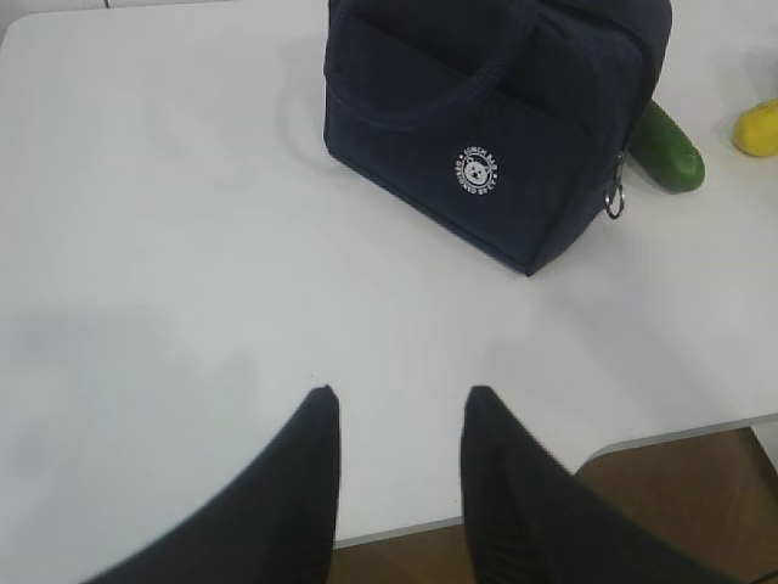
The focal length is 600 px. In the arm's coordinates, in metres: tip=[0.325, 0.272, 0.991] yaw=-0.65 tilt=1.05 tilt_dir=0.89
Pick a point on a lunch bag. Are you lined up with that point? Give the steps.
Lunch bag: pixel (490, 112)
Where the gripper would land if it went straight down: below the image
Offset right in the image ≈ 0.064 m
Offset up in the image ≈ 0.265 m
Image right, in the arm's axes = (cos(yaw), sin(yaw)) = (cos(-0.65), sin(-0.65)) = (0.796, -0.605)
Image up, in the arm's axes = (-sin(yaw), cos(yaw)) = (0.605, 0.796)
Move = offset right · image right + offset up · image up = 0.064 · (0.796, -0.605) + 0.265 · (0.605, 0.796) = (0.211, 0.172) m
New position = tip + move = (0.325, 0.272) + (0.211, 0.172) = (0.536, 0.444) m
Distance to move = √(0.211² + 0.172²) = 0.272 m
Lined up (within 0.02 m)? 0.272 ≥ 0.02, so no
